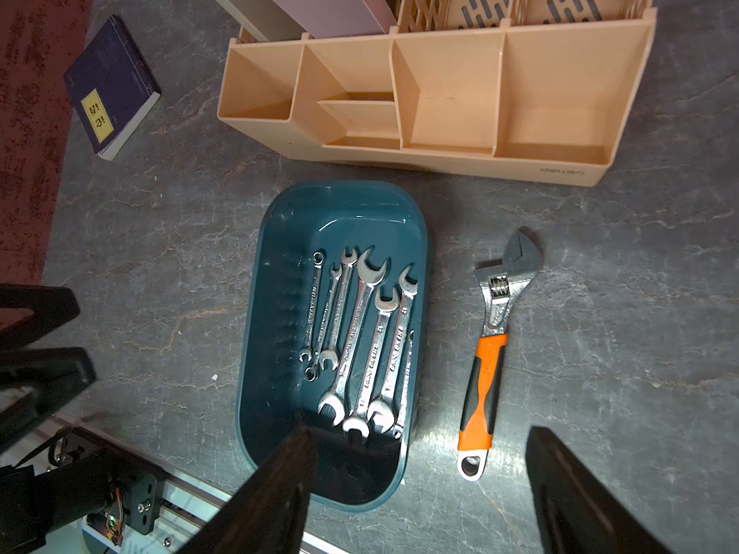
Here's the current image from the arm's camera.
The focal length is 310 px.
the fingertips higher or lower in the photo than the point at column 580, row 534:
Higher.
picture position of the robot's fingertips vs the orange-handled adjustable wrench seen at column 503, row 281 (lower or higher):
Lower.
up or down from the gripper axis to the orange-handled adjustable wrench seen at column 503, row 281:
Down.
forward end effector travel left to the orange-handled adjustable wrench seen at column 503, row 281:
7.1 inches.
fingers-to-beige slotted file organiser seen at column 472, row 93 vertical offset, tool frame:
3.8 inches up.
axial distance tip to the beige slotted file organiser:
9.7 inches.
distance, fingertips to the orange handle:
7.4 inches.
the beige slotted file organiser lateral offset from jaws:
1.8 inches to the right.
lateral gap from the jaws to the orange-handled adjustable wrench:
2.9 inches to the right.
